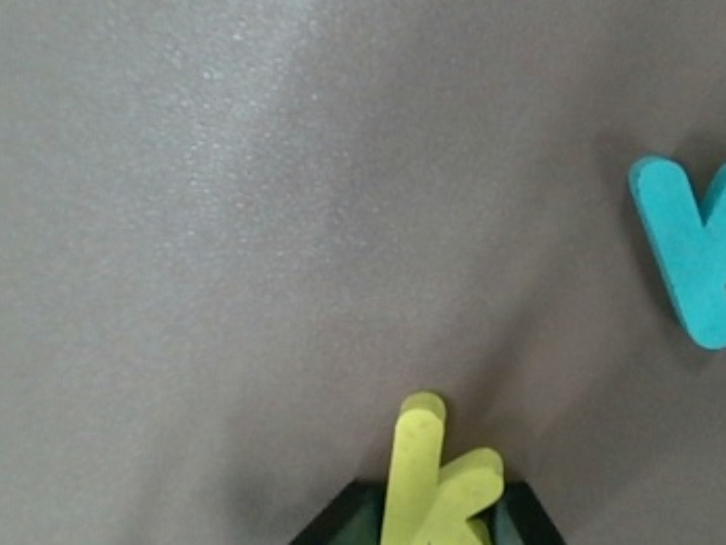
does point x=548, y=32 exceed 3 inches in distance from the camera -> Yes
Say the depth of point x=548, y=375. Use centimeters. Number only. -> 14.4
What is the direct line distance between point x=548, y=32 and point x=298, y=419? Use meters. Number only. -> 0.082
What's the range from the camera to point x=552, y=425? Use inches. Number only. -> 5.8
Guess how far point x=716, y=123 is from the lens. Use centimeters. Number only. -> 12.9
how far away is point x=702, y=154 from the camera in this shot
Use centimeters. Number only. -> 13.1
